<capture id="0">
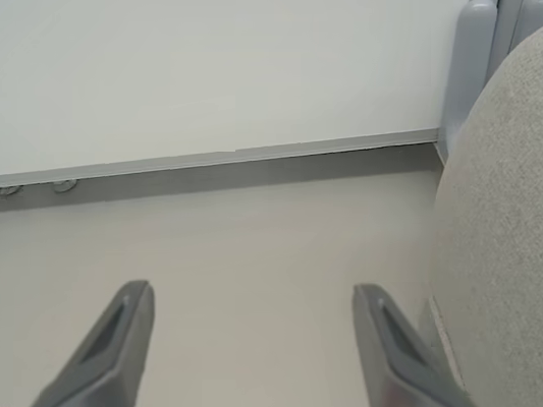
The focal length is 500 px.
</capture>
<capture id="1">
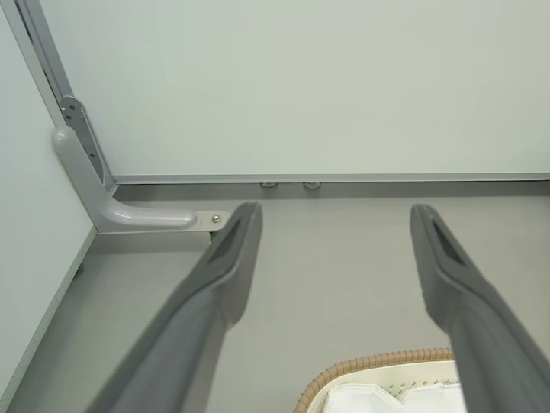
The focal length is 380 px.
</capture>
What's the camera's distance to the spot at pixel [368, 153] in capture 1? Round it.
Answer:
68 centimetres.
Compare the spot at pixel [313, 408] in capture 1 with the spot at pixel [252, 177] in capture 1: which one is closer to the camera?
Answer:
The closer one is the spot at pixel [313, 408] in capture 1.
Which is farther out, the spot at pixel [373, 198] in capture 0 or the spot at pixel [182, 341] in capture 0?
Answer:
the spot at pixel [373, 198] in capture 0
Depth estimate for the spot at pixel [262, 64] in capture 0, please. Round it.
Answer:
Roughly 60 centimetres from the viewpoint.
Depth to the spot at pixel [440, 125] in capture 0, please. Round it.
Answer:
Approximately 66 centimetres.
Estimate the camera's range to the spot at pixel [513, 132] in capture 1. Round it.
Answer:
Roughly 63 centimetres from the viewpoint.
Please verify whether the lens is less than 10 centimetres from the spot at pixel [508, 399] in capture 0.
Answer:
no
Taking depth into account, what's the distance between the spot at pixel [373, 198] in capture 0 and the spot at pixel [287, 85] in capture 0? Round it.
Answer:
19 centimetres
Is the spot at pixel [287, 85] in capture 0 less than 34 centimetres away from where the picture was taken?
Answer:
no
